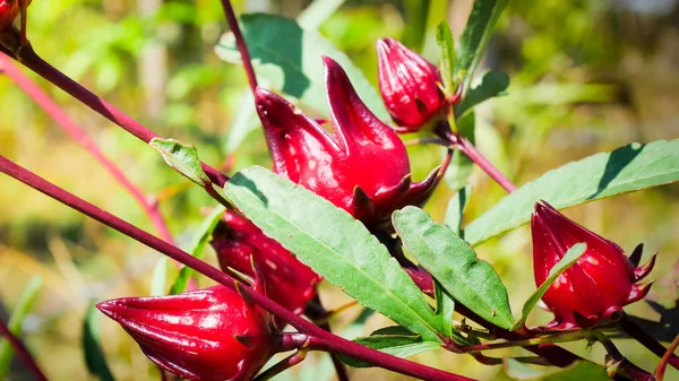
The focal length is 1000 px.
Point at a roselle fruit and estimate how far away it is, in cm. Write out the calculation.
Location: (343, 154)
Edge pixels: (257, 91), (418, 204)
Span in the image = √((418 - 257)² + (204 - 91)²) = 197 px
Physical span ≈ 4.9 cm
Depth = focal length × physical span / span in the image = 1000 × 4.9 / 197 = 24.9 cm
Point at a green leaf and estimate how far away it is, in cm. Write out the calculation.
Location: (333, 245)
Edge pixels: (238, 173), (439, 329)
Span in the image = √((439 - 238)² + (329 - 173)²) = 254 px
Physical span ≈ 6.0 cm
Depth = focal length × physical span / span in the image = 1000 × 6.0 / 254 = 23.6 cm
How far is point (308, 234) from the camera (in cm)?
23.6
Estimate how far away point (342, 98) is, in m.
0.255
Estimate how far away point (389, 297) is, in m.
0.236
